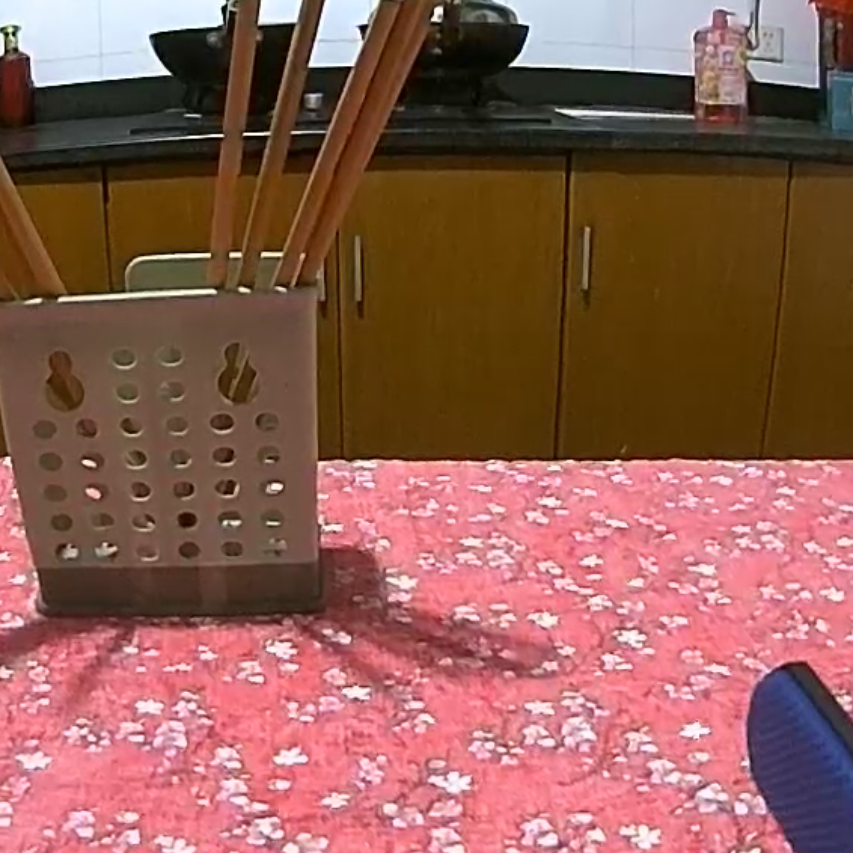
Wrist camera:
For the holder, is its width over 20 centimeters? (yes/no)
No.
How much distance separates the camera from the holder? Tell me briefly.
Relative to the camera, the holder sits at a depth of 35.4 centimeters.
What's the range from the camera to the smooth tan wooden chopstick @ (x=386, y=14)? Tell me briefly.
From the viewpoint of this photo, the smooth tan wooden chopstick @ (x=386, y=14) is 27.4 centimeters away.
